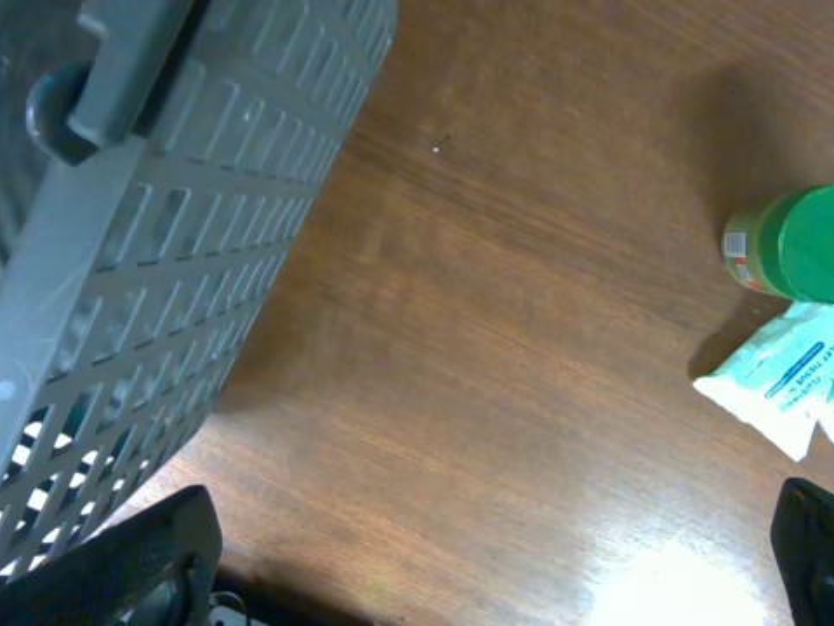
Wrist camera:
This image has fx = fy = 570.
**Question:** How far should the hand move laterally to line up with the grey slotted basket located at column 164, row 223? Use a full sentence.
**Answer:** Measured left/right from the fingertips, the grey slotted basket located at column 164, row 223 sits 10.9 cm left.

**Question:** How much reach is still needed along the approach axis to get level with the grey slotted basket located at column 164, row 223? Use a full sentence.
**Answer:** The gripper's remaining advance to be level with the grey slotted basket located at column 164, row 223 is 10.5 cm.

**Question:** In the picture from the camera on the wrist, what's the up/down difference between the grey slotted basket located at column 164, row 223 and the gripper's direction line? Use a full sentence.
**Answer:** In the wrist camera image, the vertical offset of the grey slotted basket located at column 164, row 223 from the gripper's pointing line is 1.9 cm up.

